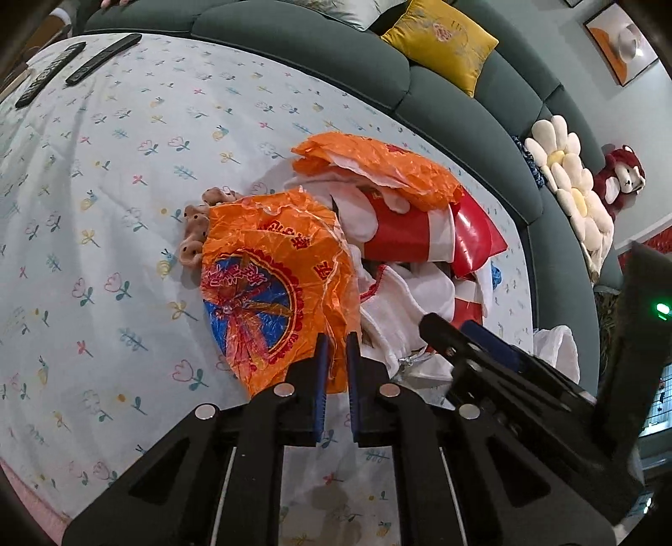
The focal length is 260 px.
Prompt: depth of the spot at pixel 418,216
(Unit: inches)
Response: Approx. 7.1in

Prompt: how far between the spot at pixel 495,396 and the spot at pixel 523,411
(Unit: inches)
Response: Approx. 0.6in

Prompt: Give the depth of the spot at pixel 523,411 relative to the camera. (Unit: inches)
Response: Approx. 2.5in

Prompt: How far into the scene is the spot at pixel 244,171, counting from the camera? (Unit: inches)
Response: Approx. 7.9in

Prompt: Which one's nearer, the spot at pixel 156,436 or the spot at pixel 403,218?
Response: The spot at pixel 156,436

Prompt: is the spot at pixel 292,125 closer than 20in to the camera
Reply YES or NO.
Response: YES

